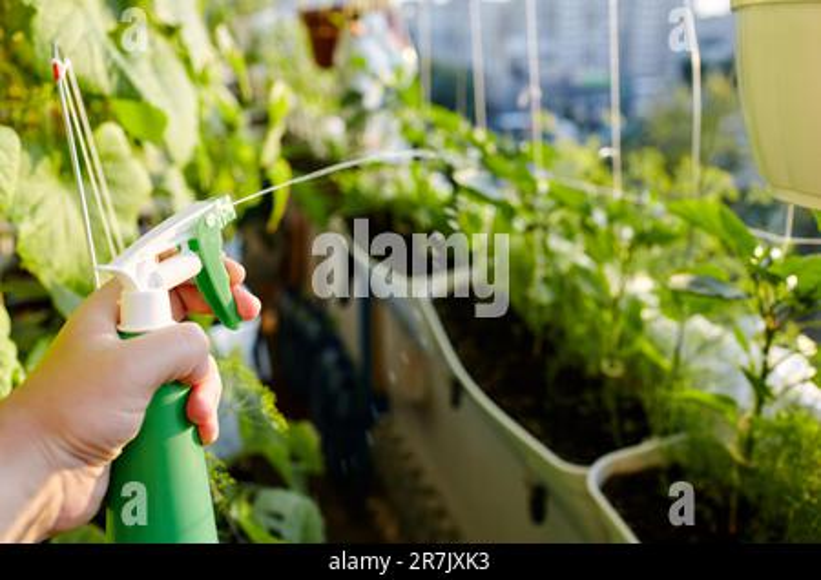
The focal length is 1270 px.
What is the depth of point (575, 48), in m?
1.64
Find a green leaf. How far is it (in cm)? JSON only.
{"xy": [51, 230], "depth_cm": 111.5}
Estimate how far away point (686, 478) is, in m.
1.24
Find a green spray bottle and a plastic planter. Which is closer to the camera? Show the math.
Green spray bottle: at (165, 431), depth: about 87.0 cm
Plastic planter: at (471, 433), depth: about 150.1 cm
Comparison: 87.0 < 150.1
Closer to the camera: green spray bottle
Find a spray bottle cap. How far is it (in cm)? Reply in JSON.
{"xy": [177, 267], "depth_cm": 86.4}
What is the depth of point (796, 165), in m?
0.90
